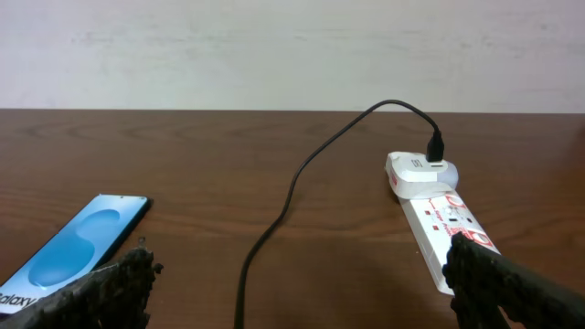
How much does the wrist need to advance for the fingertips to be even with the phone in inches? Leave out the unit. 6.3
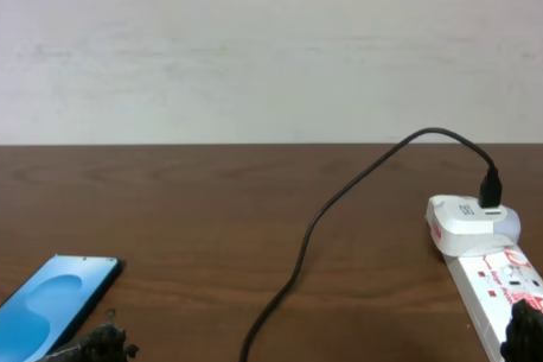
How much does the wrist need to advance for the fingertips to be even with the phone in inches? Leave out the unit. 6.6
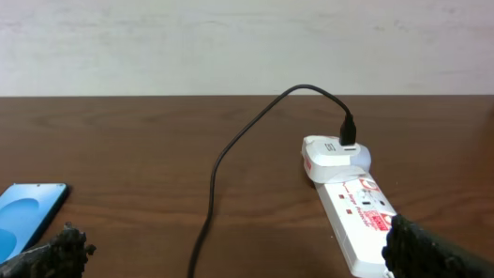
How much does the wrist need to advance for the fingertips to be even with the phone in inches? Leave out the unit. 6.6
